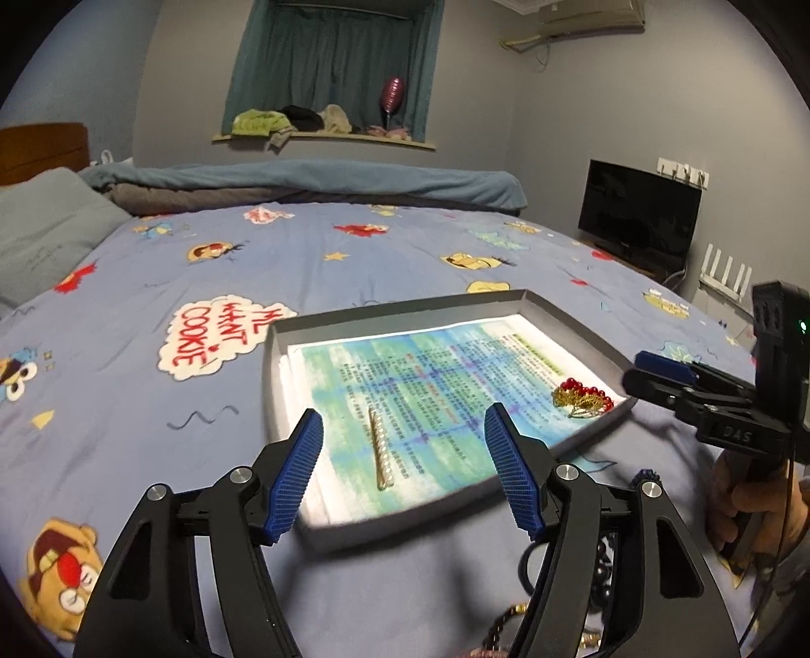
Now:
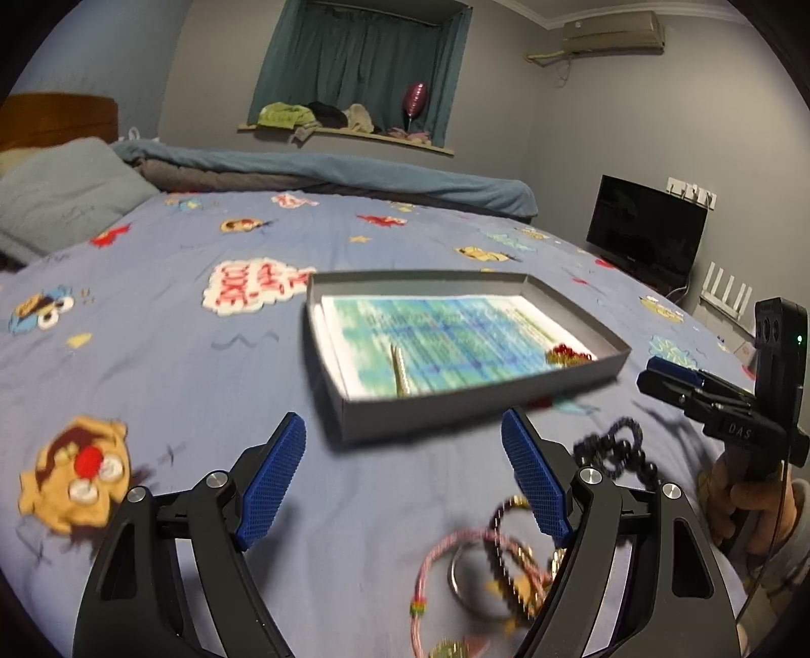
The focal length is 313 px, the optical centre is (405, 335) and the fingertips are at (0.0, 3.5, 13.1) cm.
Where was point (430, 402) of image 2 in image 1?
[418, 510]
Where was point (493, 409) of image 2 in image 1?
[494, 491]
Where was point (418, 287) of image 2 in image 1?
[399, 321]
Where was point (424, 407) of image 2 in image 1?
[412, 515]
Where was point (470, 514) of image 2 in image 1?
[465, 631]
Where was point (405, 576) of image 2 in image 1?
out of view
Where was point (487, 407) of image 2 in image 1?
[487, 491]
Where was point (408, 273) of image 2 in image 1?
[386, 307]
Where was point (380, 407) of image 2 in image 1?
[361, 525]
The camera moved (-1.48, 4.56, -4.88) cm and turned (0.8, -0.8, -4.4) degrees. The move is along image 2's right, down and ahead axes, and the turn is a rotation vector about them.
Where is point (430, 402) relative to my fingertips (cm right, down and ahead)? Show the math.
In image 1: (418, 510)
Lens distortion: too large to triangulate
Depth: about 17.5 cm
Right of the camera = (x - centre x) * depth / focal length = (430 - 405) * 17.5 / 313 = 1.4 cm
Down from the camera = (y - centre y) * depth / focal length = (402 - 335) * 17.5 / 313 = 3.7 cm
From the fingertips = (right, down, depth) - fingertips = (1.4, 3.7, 17.5) - (0.0, 3.5, 13.1) = (1.4, 0.2, 4.4) cm
Between the fingers? no
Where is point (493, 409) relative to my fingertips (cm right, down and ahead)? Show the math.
In image 1: (494, 491)
Lens distortion: too large to triangulate
Depth: about 20.5 cm
Right of the camera: about 6.1 cm
Down from the camera: about 5.1 cm
From the fingertips = (right, down, depth) - fingertips = (6.1, 5.1, 20.5) - (0.0, 3.5, 13.1) = (6.1, 1.6, 7.4) cm
Between the fingers? no
